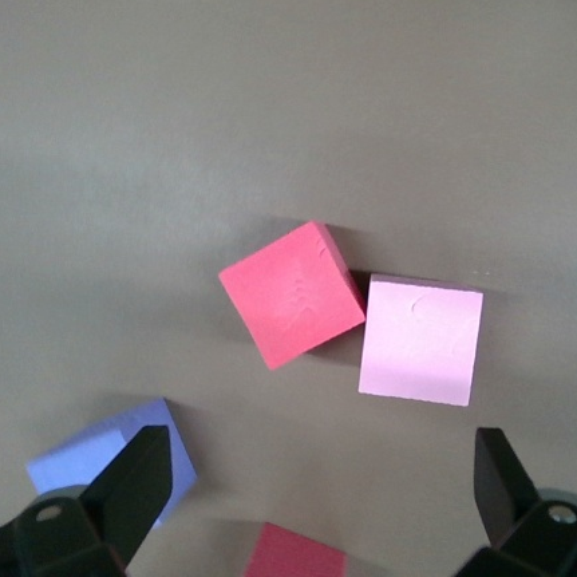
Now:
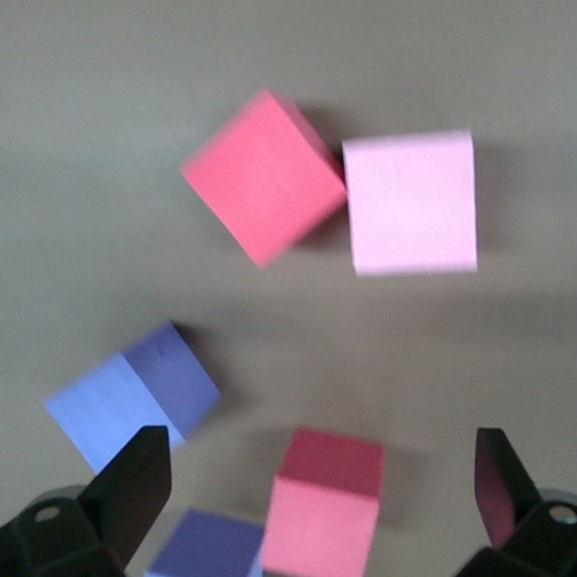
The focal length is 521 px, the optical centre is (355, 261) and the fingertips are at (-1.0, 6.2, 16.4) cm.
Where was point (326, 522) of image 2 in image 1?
out of view
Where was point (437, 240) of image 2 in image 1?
[437, 374]
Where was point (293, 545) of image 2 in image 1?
out of view
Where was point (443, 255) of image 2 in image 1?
[441, 388]
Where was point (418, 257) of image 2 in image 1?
[419, 388]
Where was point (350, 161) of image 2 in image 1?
[372, 294]
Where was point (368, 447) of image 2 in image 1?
[332, 555]
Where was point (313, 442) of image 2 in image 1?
[280, 541]
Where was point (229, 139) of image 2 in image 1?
[269, 258]
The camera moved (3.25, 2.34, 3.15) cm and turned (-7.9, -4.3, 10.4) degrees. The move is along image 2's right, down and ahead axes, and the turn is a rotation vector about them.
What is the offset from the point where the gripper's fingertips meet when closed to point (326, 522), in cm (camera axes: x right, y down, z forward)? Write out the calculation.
In image 1: out of view, so can't triangulate
Depth by eye ≈ 28.6 cm
Right of the camera ≈ -1.6 cm
Down from the camera ≈ 14.5 cm
Offset = (right, down, depth) − fingertips = (-1.6, 14.5, 28.6) − (-1.0, 6.2, 16.4) = (-0.6, 8.3, 12.2) cm
Between the fingers? no
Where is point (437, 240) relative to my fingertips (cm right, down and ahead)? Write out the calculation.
In image 1: (437, 374)
Lens distortion: small
With the camera's turn undone = (437, 374) rotated by (7.9, 4.3, -10.4) degrees = (488, 282)
Shift in x = 488 − 437 = 51 px
Pixels from centre = 488 − 355 = 133 px
Depth = (focal length × move right − pixels from centre × move ahead) ÷ shift = (521 × 3.25 − 133 × 3.15) ÷ 51 = (1693.25 − 418.95) ÷ 51 = 1274.3 ÷ 51 = 25.0 cm
Right of the camera = (x − centre x) × depth ÷ focal length = (437 − 355) × 25.0 ÷ 521 = 3.9 cm
Down from the camera = (y − centre y) × depth ÷ focal length = (240 − 261) × 25.0 ÷ 521 = -1.0 cm
Offset = (right, down, depth) − fingertips = (3.9, -1.0, 25.0) − (-1.0, 6.2, 16.4) = (4.9, -7.2, 8.6) cm
Between the fingers? no
